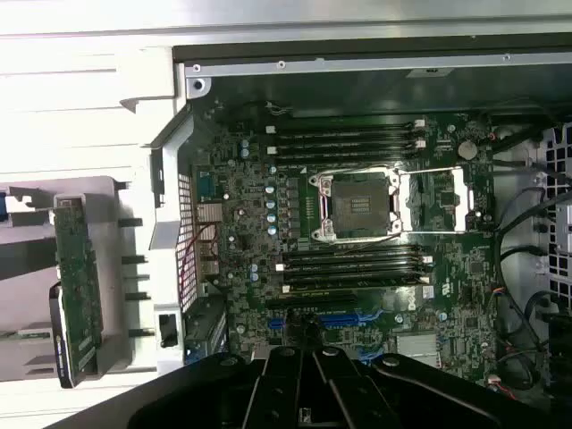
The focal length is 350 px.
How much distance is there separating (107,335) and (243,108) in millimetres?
272

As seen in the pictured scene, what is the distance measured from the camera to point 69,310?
29.9cm

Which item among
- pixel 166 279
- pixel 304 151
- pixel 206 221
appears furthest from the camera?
pixel 304 151

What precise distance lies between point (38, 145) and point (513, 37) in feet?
1.413

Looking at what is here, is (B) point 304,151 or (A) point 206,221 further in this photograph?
(B) point 304,151

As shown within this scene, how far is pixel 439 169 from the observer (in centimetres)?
35.4

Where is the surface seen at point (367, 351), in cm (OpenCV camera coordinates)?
(8.6, 13.9, 36.6)

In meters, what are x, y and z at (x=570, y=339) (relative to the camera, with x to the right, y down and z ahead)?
(0.250, 0.106, 0.305)

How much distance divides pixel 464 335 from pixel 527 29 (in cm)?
32.9

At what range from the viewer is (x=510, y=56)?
211 millimetres

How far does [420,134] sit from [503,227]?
133 mm

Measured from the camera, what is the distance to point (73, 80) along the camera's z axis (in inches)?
14.47

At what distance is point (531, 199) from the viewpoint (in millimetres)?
373

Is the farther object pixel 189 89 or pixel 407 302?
pixel 407 302

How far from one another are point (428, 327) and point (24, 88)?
1.621ft

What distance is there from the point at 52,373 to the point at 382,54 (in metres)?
0.409

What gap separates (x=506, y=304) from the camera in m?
0.371

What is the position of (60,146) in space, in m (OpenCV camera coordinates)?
(-0.238, -0.077, 0.369)

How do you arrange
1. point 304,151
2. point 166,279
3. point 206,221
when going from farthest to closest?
point 304,151
point 206,221
point 166,279

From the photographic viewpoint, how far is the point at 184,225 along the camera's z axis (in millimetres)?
282

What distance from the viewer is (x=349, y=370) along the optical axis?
3.85 inches

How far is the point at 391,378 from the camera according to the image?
3.80 inches
